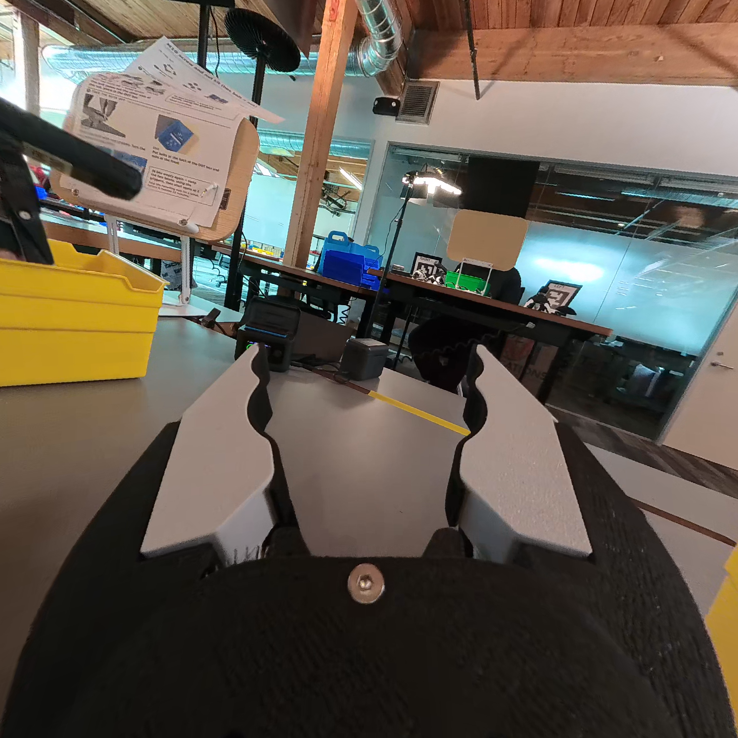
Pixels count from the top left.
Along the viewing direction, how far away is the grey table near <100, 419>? 24.4 cm.
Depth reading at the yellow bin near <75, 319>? 25.6 cm.
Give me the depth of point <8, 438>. 20.3 cm.
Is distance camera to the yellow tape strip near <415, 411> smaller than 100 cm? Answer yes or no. Yes.
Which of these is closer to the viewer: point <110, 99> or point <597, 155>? Point <110, 99>.
